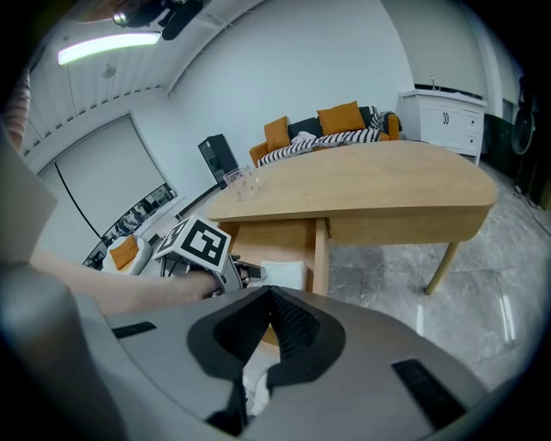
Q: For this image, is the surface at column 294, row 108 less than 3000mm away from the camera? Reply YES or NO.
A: YES
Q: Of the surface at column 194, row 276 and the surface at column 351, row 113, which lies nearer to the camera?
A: surface at column 194, row 276
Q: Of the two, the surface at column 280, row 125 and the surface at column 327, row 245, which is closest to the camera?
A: surface at column 327, row 245
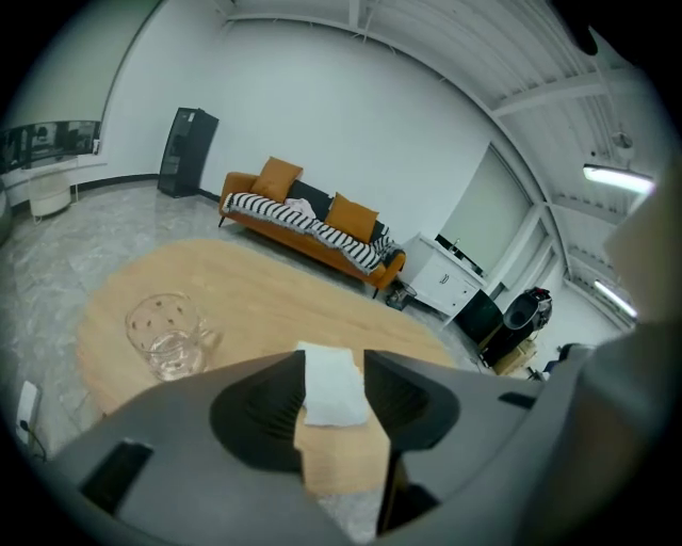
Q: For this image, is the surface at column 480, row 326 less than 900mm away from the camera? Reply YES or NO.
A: NO
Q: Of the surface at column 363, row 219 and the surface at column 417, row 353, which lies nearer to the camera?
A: surface at column 417, row 353
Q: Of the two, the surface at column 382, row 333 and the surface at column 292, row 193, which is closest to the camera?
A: surface at column 382, row 333
